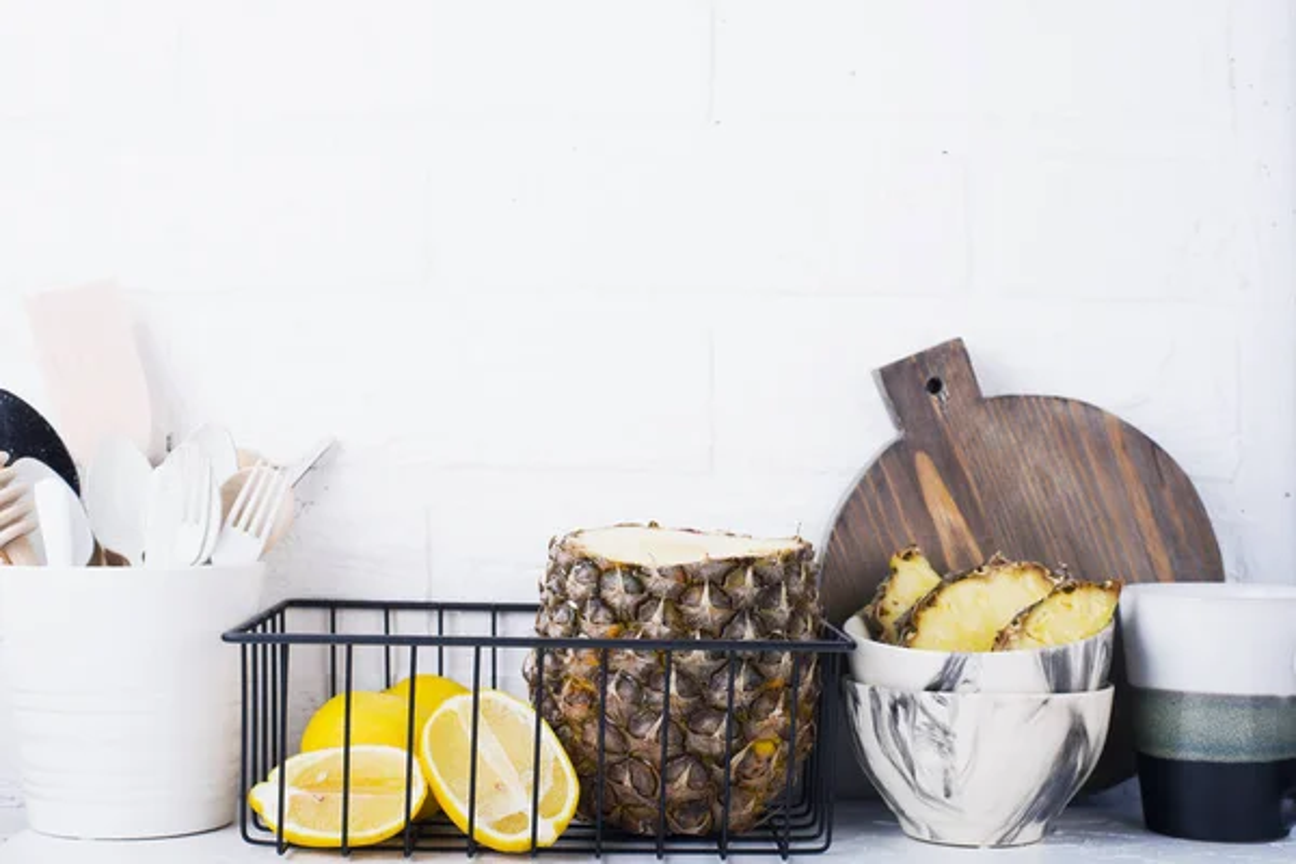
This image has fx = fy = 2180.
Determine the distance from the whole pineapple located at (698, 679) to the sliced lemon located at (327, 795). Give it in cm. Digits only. 17.7
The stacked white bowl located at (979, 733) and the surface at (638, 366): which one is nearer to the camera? stacked white bowl located at (979, 733)
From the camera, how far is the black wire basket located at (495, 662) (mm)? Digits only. 1110
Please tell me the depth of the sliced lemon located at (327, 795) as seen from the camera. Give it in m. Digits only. 0.987
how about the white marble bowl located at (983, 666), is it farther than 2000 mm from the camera No.
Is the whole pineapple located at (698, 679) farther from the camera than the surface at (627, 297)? No.
